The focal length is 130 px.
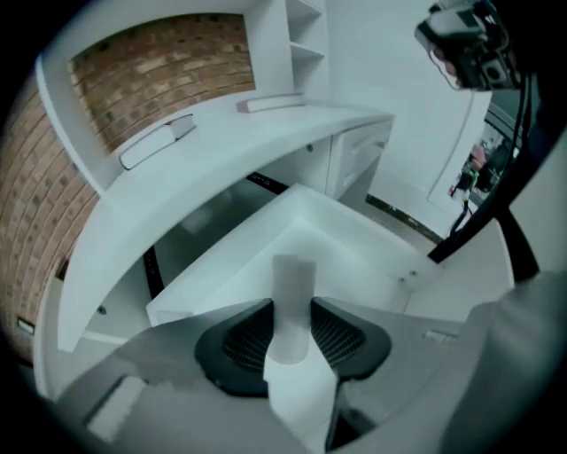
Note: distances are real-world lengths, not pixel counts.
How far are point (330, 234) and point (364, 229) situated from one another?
0.206 ft

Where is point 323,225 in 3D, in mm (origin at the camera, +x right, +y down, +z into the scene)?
(68, -7, 235)

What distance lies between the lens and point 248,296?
190 millimetres

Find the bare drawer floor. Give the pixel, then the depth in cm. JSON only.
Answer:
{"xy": [328, 249], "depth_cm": 22.6}

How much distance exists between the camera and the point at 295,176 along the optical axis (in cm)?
24.8

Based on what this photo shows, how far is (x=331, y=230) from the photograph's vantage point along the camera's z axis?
0.228 meters

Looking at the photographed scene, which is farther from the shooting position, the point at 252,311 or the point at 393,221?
the point at 393,221

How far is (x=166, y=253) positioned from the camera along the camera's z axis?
23.2 cm

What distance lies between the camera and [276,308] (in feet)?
0.339

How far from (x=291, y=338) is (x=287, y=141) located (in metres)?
0.171

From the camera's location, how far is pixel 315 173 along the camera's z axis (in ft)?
0.708

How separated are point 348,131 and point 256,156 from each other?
0.505ft

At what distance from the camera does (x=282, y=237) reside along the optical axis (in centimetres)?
24.5

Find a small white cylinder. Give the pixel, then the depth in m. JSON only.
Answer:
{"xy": [292, 279], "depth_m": 0.104}

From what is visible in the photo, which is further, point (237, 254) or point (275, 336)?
point (237, 254)

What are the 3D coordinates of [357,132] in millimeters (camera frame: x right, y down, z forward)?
(117, -158, 174)

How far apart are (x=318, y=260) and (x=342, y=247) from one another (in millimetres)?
50

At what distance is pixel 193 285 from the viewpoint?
171 mm

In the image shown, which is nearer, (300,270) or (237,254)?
(300,270)
